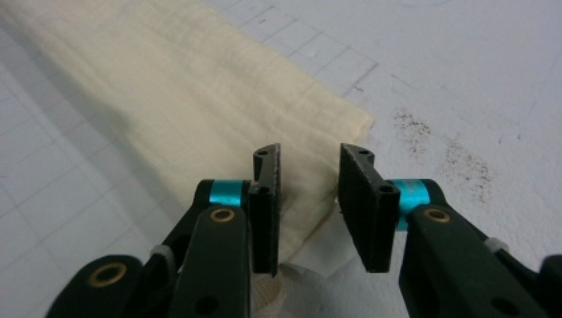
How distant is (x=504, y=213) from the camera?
0.114 m

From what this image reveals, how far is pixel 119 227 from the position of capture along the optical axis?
0.106 m

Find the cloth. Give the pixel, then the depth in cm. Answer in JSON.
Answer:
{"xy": [200, 93], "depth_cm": 12.7}

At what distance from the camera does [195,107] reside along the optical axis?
4.81 inches

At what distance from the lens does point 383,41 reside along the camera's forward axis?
16.8cm

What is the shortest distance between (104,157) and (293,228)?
8.7cm

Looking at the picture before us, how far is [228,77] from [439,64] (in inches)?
4.59

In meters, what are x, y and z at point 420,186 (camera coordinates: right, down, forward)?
(0.037, 0.007, 0.076)

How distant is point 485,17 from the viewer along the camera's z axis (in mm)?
184

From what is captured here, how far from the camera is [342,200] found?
92 millimetres

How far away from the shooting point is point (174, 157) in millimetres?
104

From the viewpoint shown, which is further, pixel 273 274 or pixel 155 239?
pixel 155 239

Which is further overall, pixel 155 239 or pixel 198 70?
pixel 198 70

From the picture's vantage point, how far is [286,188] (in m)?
0.099

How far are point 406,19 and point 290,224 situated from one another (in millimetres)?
160

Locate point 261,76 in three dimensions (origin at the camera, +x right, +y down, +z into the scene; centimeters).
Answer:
(-0.8, -3.7, 12.8)

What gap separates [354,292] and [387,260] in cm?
3.2

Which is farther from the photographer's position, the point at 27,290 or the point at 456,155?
the point at 456,155
